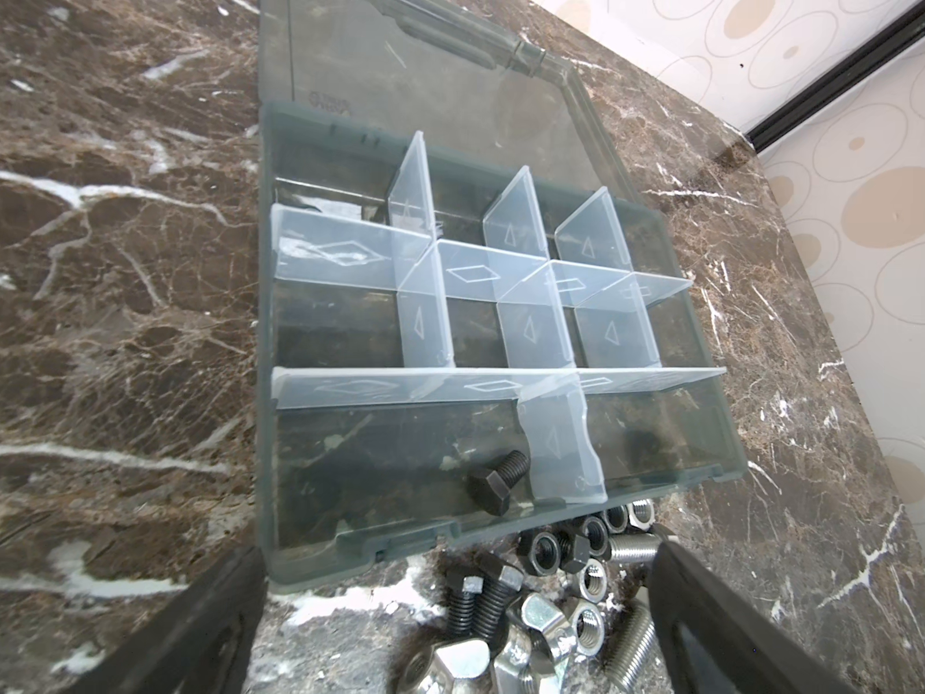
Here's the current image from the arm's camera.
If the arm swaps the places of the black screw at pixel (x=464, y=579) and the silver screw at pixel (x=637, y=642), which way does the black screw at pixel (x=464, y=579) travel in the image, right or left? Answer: Right.
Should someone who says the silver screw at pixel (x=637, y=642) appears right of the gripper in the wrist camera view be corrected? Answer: No.
